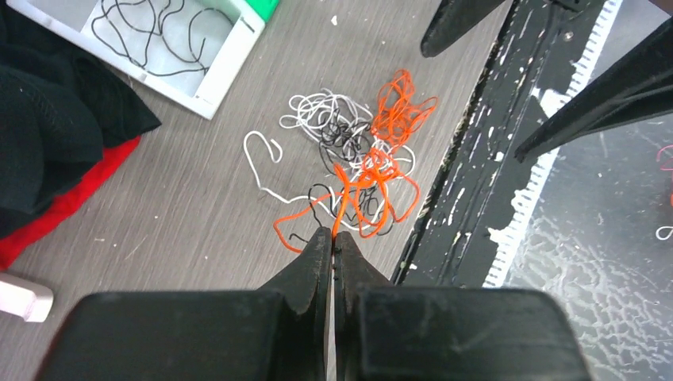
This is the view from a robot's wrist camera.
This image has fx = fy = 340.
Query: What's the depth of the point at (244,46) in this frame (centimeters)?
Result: 35.9 cm
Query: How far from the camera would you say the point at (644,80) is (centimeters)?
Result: 11.7 cm
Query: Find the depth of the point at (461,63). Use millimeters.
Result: 423 mm
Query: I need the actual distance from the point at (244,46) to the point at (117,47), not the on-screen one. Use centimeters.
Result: 14.0 cm
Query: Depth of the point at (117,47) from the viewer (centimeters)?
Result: 36.6 cm
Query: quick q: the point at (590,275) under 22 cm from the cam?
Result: no
